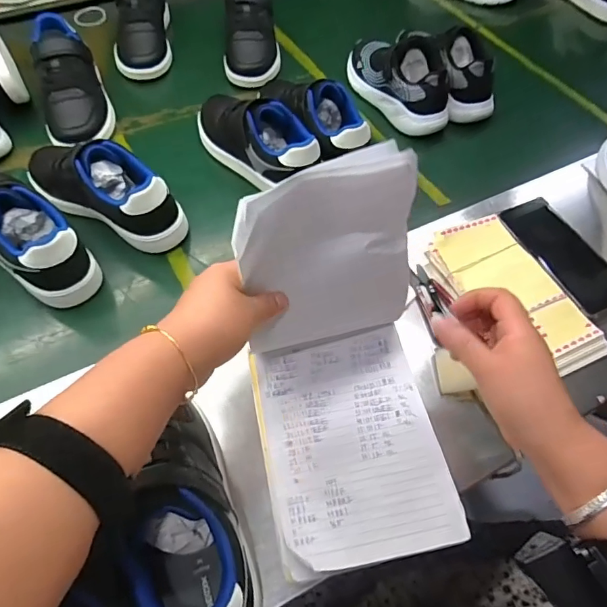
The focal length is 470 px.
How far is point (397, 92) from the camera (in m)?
0.666
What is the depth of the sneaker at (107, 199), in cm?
55.7
